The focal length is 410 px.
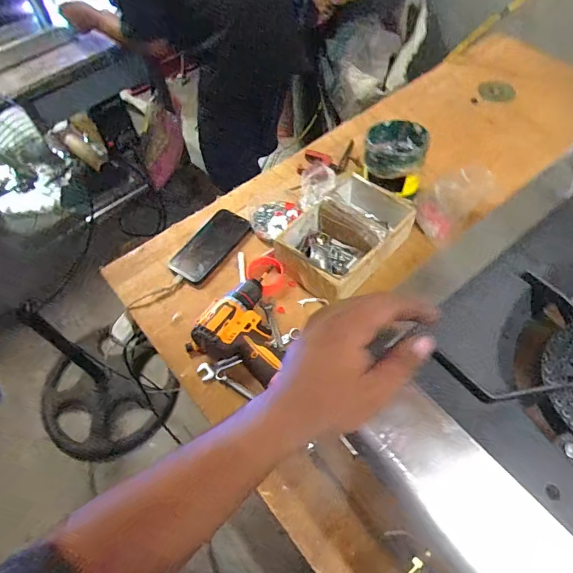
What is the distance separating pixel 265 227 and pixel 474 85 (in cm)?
66.5

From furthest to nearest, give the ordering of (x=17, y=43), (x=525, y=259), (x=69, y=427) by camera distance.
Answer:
(x=69, y=427), (x=17, y=43), (x=525, y=259)

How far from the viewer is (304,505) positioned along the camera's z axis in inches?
22.08

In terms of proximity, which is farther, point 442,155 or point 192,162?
point 192,162

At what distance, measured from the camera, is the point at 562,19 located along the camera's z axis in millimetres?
956

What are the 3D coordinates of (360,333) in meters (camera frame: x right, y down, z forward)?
(0.050, 0.032, 0.279)

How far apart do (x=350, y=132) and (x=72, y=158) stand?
50.66 inches

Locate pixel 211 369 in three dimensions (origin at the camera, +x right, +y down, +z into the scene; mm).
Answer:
(-119, 132, 654)

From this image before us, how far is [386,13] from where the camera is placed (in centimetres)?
127.5

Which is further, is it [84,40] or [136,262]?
[84,40]

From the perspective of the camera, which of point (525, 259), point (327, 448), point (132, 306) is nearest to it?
point (525, 259)

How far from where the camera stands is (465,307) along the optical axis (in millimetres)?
370

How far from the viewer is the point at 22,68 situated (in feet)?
4.243

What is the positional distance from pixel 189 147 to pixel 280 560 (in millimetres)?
1578

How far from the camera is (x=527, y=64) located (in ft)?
3.297

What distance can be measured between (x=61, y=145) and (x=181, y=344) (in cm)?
136.5

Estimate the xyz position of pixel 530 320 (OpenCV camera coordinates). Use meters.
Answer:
(0.229, 0.032, 0.382)

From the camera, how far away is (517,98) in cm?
97.6

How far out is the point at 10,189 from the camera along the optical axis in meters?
1.698

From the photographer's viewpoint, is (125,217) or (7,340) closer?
(7,340)

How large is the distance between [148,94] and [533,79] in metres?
1.440

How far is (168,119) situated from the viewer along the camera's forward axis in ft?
5.477

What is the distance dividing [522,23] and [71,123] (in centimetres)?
157.0
